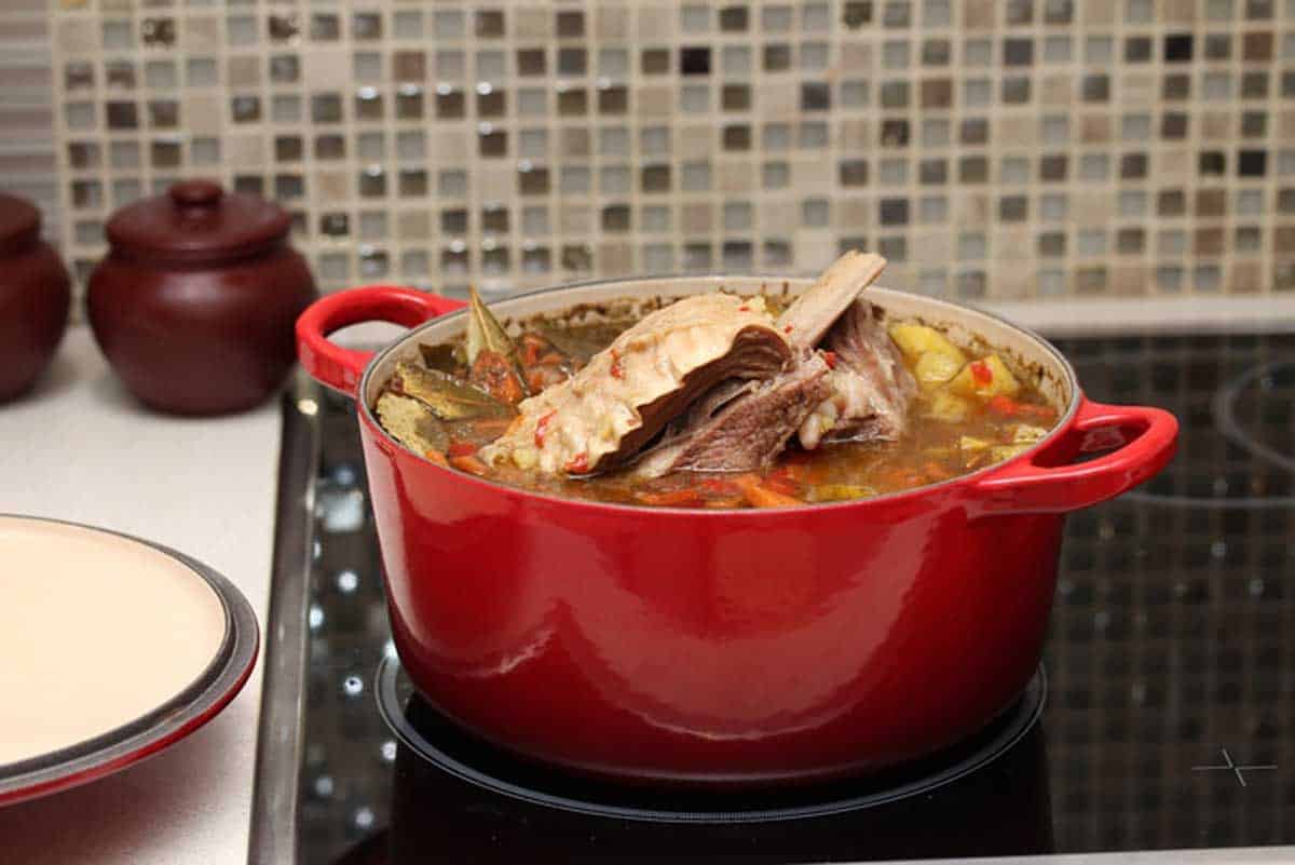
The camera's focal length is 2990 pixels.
Between the meat chunk at (641, 383) and the clay pot at (199, 299), the one more in the foreground is the meat chunk.
The clay pot lid at (196, 225) is at a depth of 1.47 meters.
The estimated distance from the clay pot at (199, 299) to the meat chunk at (641, 383) is 0.39 meters.
The surface at (518, 333) is at a depth of 1.30 meters.
